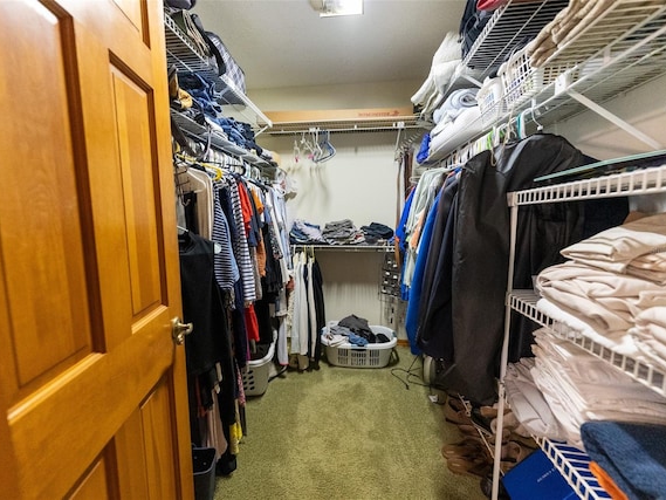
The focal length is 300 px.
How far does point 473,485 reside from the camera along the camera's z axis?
4.63ft

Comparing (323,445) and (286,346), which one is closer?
(323,445)

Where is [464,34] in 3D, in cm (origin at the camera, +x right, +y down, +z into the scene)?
(63, -104, 148)

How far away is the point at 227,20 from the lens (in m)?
1.78

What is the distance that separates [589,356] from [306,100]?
2.68 meters

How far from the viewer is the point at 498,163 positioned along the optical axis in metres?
1.07

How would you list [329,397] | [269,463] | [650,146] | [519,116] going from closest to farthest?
[650,146]
[519,116]
[269,463]
[329,397]

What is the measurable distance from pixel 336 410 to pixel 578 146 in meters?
1.85

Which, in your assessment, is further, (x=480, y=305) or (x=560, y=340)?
(x=480, y=305)

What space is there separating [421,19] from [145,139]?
185cm

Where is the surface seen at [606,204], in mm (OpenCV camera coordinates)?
(862, -144, 998)

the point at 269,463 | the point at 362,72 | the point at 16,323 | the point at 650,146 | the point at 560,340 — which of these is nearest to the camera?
the point at 16,323

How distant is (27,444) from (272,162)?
2212 millimetres

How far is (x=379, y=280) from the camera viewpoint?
9.28 feet

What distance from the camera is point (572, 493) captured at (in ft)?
3.06

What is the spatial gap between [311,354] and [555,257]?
183 centimetres

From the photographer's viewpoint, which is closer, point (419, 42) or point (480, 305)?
point (480, 305)

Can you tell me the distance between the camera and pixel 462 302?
1052 millimetres

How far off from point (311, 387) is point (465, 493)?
3.62 ft

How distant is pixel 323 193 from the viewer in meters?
2.83

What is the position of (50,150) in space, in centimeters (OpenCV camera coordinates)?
(-45, -16, 45)

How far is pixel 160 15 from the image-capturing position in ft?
2.65

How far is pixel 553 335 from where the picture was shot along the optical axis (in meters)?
0.83
